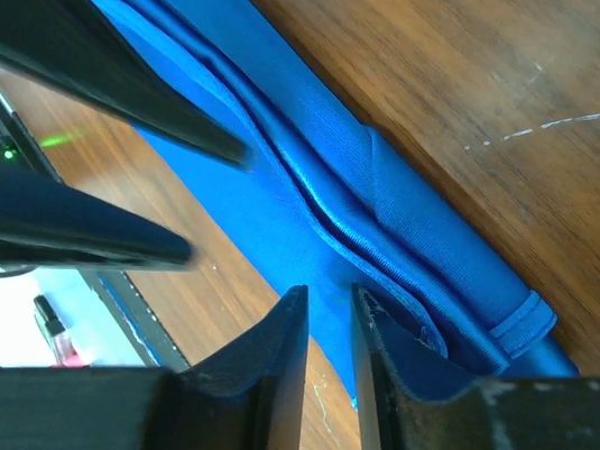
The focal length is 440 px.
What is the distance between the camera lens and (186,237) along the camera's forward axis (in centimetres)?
26.1

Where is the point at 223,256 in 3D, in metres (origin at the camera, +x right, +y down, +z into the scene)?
(-0.040, 0.017, 0.235)

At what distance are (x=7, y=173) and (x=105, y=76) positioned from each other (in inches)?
1.75

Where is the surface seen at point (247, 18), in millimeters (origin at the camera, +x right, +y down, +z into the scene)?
(-16, -63, 139)

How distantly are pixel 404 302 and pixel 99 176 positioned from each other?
28.4cm

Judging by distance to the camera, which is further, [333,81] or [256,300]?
[256,300]

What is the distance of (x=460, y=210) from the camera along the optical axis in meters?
0.116

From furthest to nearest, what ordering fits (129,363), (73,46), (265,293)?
(129,363) > (265,293) > (73,46)

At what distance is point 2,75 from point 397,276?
44.5cm

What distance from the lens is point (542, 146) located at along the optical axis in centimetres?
9.3

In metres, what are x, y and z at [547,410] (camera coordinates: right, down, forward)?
(0.018, 0.014, 0.030)

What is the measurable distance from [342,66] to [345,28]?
0.033 ft

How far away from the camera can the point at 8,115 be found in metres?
0.452

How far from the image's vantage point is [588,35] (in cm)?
8.0

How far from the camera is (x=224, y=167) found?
0.578 ft

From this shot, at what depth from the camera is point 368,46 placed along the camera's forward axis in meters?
0.117

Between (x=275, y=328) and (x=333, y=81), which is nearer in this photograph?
(x=275, y=328)

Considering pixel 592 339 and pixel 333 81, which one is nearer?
pixel 592 339

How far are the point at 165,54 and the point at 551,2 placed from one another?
12.4 centimetres

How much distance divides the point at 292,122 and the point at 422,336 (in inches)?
2.88

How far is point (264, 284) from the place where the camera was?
8.44 inches

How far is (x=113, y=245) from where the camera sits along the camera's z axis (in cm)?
10.0

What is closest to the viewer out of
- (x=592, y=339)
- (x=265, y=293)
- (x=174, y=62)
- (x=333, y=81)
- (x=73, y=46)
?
(x=73, y=46)
